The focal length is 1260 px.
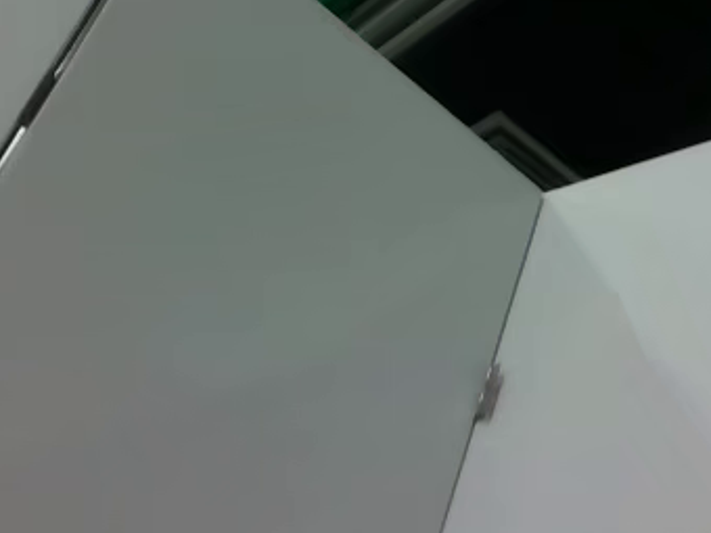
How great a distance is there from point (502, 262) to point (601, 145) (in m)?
1.687

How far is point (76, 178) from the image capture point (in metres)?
0.758

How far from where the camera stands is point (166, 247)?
78.9 centimetres

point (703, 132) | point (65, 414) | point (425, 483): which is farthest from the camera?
point (703, 132)

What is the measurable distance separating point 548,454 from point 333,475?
0.148 meters

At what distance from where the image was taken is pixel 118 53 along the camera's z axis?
2.604ft

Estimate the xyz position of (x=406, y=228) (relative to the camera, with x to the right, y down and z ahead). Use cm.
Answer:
(3.8, -2.8, 93.2)

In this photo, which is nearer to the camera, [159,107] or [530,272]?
[159,107]

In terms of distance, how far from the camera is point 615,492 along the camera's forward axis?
79.8cm

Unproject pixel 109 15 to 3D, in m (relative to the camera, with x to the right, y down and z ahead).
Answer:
(-0.155, -0.158, 0.793)

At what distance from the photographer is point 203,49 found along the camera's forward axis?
2.746ft

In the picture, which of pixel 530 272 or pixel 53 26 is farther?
pixel 530 272

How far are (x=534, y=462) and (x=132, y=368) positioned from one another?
0.287m

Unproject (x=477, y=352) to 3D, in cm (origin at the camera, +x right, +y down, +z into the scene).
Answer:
(9.2, 6.4, 95.2)

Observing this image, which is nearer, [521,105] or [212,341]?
[212,341]

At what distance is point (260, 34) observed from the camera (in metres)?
0.873

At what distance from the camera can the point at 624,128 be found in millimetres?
2548

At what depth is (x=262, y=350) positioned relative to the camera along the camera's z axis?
82.2cm

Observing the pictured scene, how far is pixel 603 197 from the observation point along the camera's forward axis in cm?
99.3

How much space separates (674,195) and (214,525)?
411mm

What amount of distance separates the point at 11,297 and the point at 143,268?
0.088 m

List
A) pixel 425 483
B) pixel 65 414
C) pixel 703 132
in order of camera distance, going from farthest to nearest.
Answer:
1. pixel 703 132
2. pixel 425 483
3. pixel 65 414

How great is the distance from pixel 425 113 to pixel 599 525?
1.119ft
